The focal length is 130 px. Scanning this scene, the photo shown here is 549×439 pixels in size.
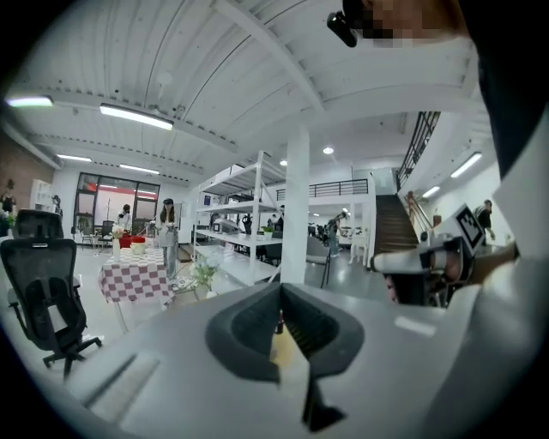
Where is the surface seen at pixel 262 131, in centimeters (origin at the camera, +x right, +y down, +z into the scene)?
(-28.4, -160.0, 210.2)

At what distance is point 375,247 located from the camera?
2.42 metres

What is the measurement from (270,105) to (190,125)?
1456 mm

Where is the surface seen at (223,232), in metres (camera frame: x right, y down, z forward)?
(-0.852, 0.219, 1.946)

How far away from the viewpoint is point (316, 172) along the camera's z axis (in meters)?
7.51

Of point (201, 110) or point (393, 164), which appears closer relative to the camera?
point (201, 110)

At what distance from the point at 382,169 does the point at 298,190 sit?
7.29 meters

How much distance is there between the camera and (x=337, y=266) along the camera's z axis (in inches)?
116.26

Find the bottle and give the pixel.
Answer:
(280, 323)

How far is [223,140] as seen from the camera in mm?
2292

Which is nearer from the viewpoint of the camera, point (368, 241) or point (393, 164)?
point (368, 241)

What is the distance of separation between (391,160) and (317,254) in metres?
7.61

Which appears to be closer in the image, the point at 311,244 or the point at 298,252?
the point at 298,252

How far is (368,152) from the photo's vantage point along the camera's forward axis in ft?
18.26

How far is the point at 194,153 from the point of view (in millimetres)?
2762

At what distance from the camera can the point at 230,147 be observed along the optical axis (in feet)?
7.96

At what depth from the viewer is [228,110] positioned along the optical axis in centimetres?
157.7

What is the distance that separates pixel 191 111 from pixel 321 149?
6210 mm
